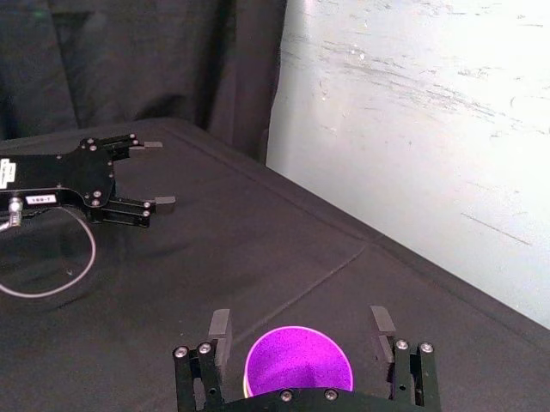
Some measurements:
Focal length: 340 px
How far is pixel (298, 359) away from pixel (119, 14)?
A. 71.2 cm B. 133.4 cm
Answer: A
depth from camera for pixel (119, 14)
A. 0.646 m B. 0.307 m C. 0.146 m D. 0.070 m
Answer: A
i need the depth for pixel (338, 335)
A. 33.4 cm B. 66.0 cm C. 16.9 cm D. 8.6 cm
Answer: A
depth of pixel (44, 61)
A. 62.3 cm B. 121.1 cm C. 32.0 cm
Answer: A
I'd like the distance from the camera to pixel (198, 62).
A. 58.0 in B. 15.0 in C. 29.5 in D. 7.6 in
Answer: C
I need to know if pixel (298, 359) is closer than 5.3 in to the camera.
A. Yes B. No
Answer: B
